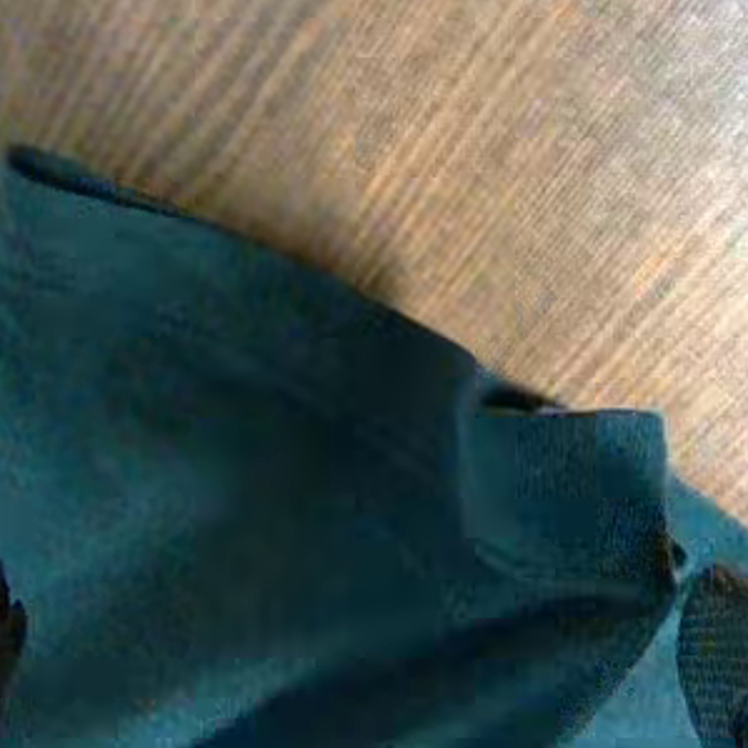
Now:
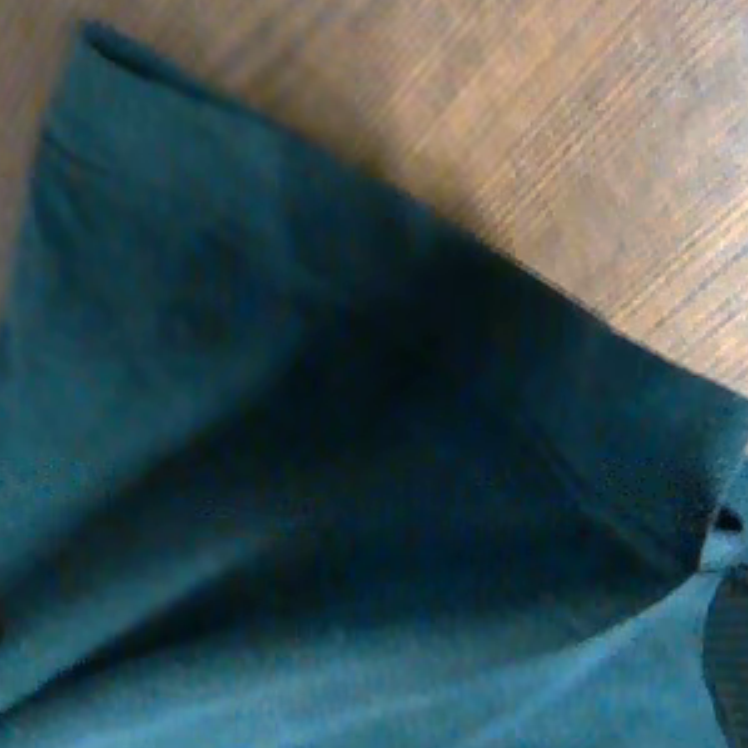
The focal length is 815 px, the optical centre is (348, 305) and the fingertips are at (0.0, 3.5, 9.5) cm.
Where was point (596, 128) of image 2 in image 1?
[510, 186]
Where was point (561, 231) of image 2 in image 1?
[493, 288]
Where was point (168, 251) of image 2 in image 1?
[110, 349]
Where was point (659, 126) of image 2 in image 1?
[567, 178]
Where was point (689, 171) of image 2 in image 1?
[603, 217]
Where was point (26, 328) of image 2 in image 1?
out of view
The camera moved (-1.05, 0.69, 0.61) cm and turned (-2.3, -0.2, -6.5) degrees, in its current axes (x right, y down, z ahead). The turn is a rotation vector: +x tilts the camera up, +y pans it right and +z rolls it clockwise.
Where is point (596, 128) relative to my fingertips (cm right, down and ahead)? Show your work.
Match in image 1: (510, 186)
Lens distortion: small
Corrected for the turn = (510, 186) rotated by (2.3, 0.2, 6.5) degrees = (528, 172)
Disparity in x = 528 - 596 = -68 px
Pixels from centre = 528 - 348 = 180 px
Depth = (focal length · move right - pixels from centre · move ahead) / disparity = (815 · (-1.05) - 180 · 0.61) / (-68) = (-855.75 - 109.8) / (-68) = -965.55 / (-68) = 14.2 cm
Right of the camera = (x - centre x) · depth / focal length = (596 - 348) · 14.2 / 815 = 4.3 cm
Down from the camera = (y - centre y) · depth / focal length = (128 - 305) · 14.2 / 815 = -3.1 cm
Offset = (right, down, depth) - fingertips = (4.3, -3.1, 14.2) - (0.0, 3.5, 9.5) = (4.3, -6.6, 4.7) cm
Between the fingers? no
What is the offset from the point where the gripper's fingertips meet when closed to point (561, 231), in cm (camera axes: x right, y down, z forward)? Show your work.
Match in image 1: (493, 288)
Lens distortion: small
Corrected for the turn = (493, 288) rotated by (2.3, 0.2, 6.5) degrees = (499, 272)
Disparity in x = 499 - 561 = -62 px
Pixels from centre = 499 - 348 = 151 px
Depth = (focal length · move right - pixels from centre · move ahead) / disparity = (815 · (-1.05) - 151 · 0.61) / (-62) = (-855.75 - 92.11) / (-62) = -947.86 / (-62) = 15.3 cm
Right of the camera = (x - centre x) · depth / focal length = (561 - 348) · 15.3 / 815 = 4.0 cm
Down from the camera = (y - centre y) · depth / focal length = (231 - 305) · 15.3 / 815 = -1.4 cm
Offset = (right, down, depth) - fingertips = (4.0, -1.4, 15.3) - (0.0, 3.5, 9.5) = (4.0, -4.9, 5.8) cm
Between the fingers? no
